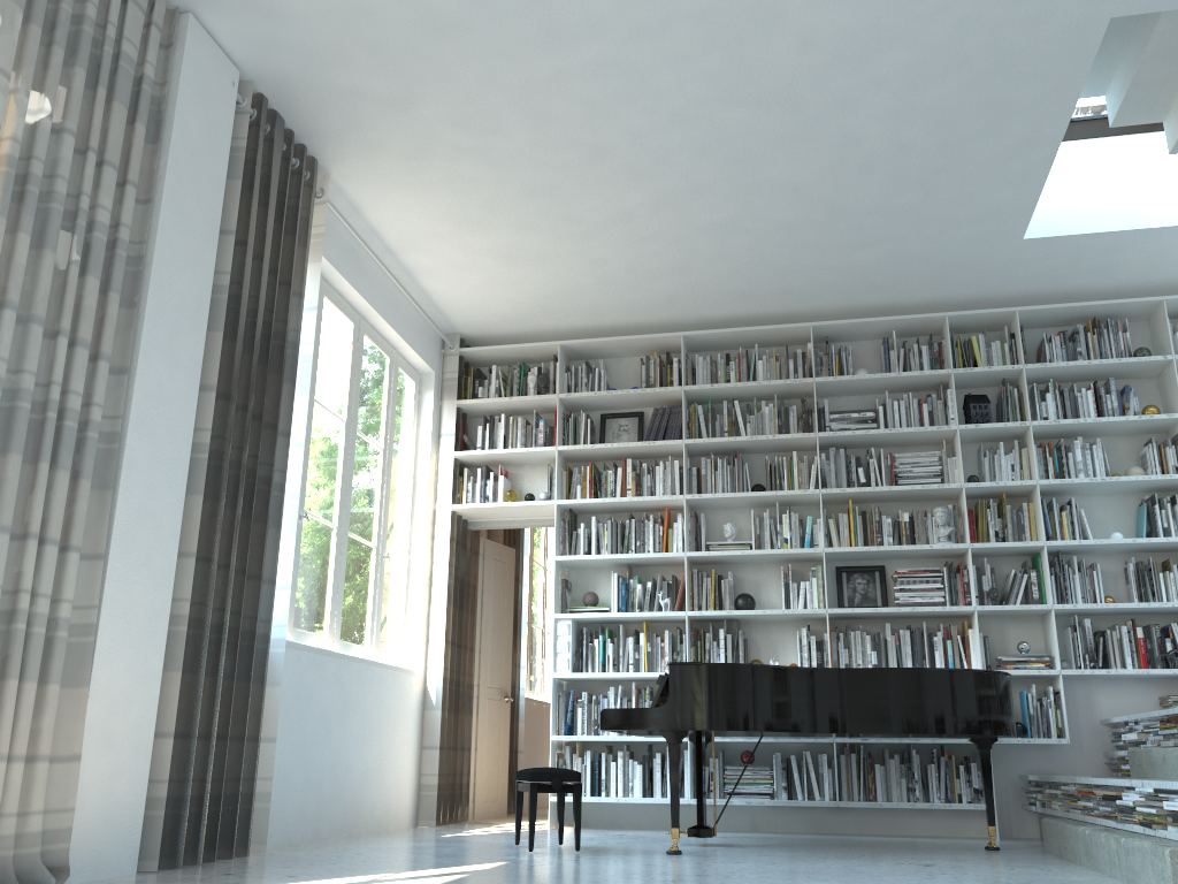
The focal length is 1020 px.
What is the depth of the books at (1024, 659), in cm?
591.8
